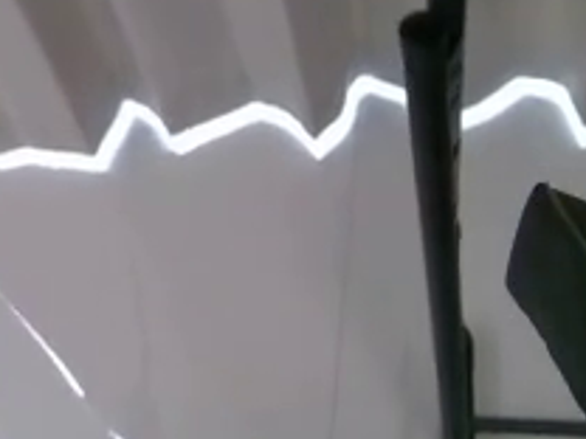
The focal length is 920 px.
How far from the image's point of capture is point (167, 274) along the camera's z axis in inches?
50.43

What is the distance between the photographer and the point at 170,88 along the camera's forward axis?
1298mm

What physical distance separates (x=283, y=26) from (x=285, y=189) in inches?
10.07

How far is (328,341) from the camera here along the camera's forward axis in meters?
1.21

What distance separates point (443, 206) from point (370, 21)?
603mm

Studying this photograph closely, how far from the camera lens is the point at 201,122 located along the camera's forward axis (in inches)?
53.87

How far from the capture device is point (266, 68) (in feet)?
4.03

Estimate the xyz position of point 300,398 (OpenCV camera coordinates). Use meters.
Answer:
(0.006, 0.228, 1.176)

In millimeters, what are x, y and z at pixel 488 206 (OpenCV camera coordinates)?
(250, -15, 1288)

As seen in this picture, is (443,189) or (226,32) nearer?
(443,189)

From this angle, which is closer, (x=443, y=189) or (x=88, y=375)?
(x=443, y=189)

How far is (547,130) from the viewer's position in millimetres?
1325

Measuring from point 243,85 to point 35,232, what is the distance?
0.38 meters

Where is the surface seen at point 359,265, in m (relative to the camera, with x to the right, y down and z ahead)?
(0.082, 0.064, 1.256)

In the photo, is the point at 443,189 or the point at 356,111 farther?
the point at 356,111

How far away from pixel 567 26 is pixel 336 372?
0.50m

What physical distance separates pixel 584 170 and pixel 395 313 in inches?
12.37

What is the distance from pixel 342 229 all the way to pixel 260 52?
0.875 ft

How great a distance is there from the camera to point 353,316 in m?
1.23

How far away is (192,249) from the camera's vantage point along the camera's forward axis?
1294 mm

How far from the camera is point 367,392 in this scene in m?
1.17
